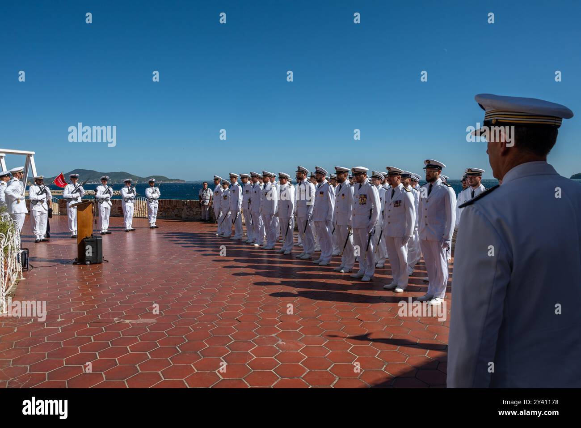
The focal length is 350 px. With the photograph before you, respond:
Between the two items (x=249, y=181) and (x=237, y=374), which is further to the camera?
(x=249, y=181)

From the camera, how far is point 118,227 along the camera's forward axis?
1636 centimetres

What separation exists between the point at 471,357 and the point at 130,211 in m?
15.7

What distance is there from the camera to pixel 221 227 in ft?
45.8

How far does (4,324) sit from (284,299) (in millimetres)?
3950

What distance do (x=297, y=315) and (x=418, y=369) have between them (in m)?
1.98

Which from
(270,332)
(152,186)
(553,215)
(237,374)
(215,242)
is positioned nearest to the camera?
(553,215)

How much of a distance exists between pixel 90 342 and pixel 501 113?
15.4 ft

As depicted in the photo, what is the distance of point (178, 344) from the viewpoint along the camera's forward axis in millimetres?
4168

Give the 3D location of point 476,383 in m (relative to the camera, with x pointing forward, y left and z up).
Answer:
(1.22, -0.65, -0.59)

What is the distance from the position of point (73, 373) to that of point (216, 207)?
37.4 feet

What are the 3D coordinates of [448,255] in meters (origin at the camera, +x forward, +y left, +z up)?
(7.56, -3.43, -0.90)

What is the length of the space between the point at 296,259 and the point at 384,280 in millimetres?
2786

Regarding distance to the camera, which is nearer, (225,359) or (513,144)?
(513,144)

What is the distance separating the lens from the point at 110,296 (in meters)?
6.00

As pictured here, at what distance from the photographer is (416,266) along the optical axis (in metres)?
8.87

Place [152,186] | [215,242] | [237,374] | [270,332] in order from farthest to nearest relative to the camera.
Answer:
[152,186] → [215,242] → [270,332] → [237,374]

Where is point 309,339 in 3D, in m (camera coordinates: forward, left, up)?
(4.32, -0.24, -1.55)

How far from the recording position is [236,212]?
43.2 feet

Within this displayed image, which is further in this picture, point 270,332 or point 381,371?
point 270,332

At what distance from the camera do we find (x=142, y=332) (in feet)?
14.7

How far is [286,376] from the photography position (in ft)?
11.3

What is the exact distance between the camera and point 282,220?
10.9 meters
